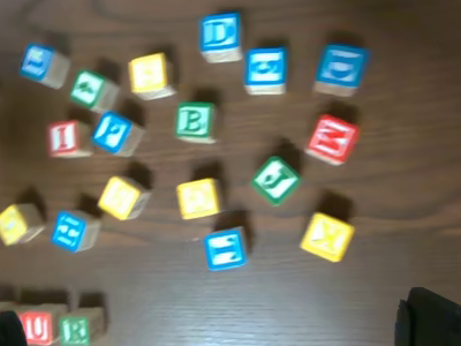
- A box must be placed so both the blue cube at pixel (224, 242) and the block at pixel (329, 232) are to its right in the image. Which one should it sit just beside, the blue cube at pixel (224, 242) or the block at pixel (329, 232)?
- The blue cube
- If something is placed just right of the yellow-faced cube at pixel (198, 201) in the picture, is it on the side of the yellow-faced cube at pixel (198, 201) that faces the block at pixel (329, 232)?
- Yes
